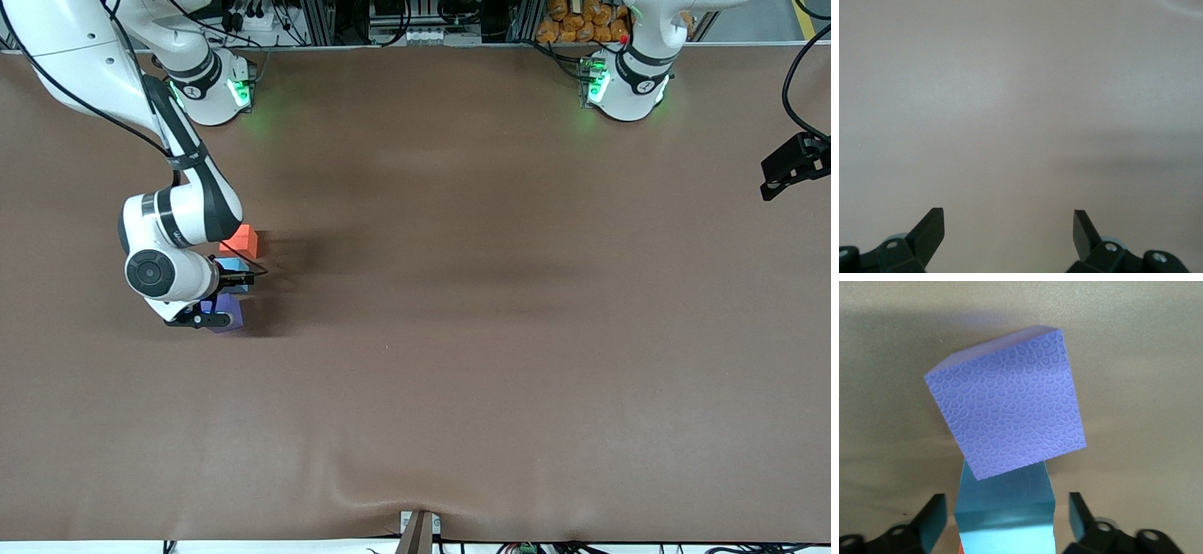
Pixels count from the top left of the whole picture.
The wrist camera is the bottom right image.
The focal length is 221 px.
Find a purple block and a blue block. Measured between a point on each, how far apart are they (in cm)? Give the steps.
Purple block: at (1006, 403), depth: about 9.3 cm
Blue block: at (1006, 505), depth: about 12.1 cm
Gap in the image plane: about 5.4 cm
Depth gap = 12.1 - 9.3 = 2.8 cm
Straight-line distance = sqrt(gap in the image plane^2 + depth gap^2) = sqrt(5.4^2 + 2.8^2) = 6.1 cm
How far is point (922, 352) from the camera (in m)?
0.141
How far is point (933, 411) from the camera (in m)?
0.158
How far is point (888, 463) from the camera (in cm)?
17.4
